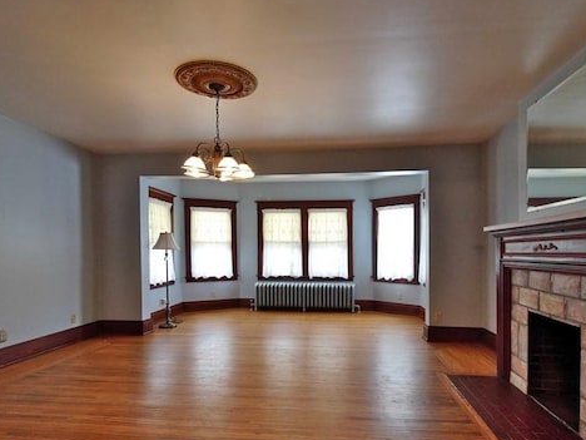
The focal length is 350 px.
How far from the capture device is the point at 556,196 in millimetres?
2647

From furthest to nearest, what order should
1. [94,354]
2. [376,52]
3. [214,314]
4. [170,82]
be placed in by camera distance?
[214,314] > [94,354] > [170,82] > [376,52]

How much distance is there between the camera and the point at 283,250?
7189 mm

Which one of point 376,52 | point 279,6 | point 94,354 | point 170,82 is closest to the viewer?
point 279,6

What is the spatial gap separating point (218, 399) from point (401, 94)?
122 inches

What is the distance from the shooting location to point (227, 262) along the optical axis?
7.26 m

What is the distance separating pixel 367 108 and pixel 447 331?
123 inches

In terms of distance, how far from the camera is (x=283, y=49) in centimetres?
246

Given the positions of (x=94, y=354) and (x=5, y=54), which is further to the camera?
(x=94, y=354)

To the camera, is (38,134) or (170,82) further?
(38,134)

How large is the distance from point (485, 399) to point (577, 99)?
2.43m

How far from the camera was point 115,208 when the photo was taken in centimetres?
540

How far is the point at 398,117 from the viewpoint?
3.67 metres

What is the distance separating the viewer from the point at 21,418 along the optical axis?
272cm

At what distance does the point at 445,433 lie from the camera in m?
2.28

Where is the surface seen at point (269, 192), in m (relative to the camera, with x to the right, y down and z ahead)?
(-0.45, -0.56, 7.23)

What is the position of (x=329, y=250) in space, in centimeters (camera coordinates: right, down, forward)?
(78, 62, 703)

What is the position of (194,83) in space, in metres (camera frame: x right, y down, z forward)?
(-0.79, -1.11, 2.94)

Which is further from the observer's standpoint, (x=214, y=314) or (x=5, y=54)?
(x=214, y=314)

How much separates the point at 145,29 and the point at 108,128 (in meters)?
2.39

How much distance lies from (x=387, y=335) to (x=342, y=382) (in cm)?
193

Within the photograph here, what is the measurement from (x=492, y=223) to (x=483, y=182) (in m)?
0.62

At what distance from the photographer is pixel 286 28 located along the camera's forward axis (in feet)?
7.29
